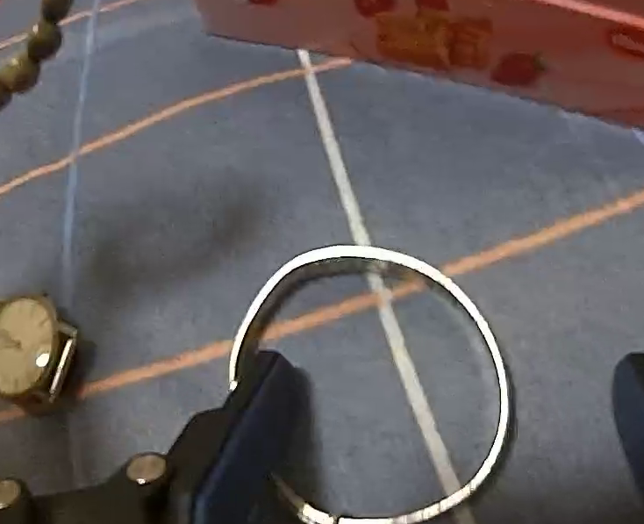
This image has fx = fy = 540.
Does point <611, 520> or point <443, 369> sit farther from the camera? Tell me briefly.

Point <443, 369>, by depth.

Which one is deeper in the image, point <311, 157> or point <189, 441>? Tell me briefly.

Point <311, 157> is the more distant one.

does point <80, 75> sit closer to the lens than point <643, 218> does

no

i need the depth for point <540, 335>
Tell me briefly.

0.117 m.

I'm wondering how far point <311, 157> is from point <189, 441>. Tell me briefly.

~0.093 m

